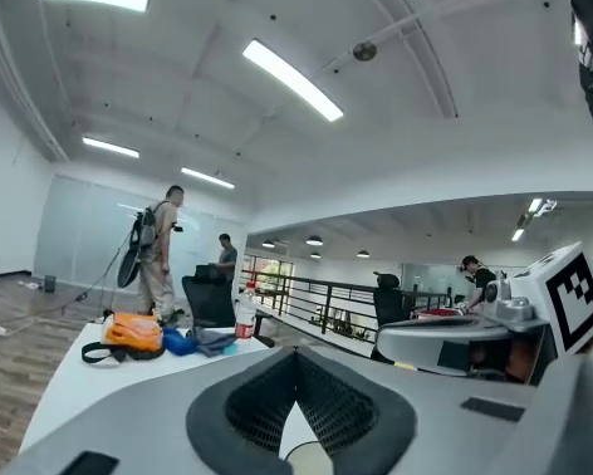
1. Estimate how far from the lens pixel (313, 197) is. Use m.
3.83 metres or so.
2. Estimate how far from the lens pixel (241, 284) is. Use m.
5.57 metres or so.
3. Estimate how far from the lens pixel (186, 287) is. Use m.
1.48 metres or so.
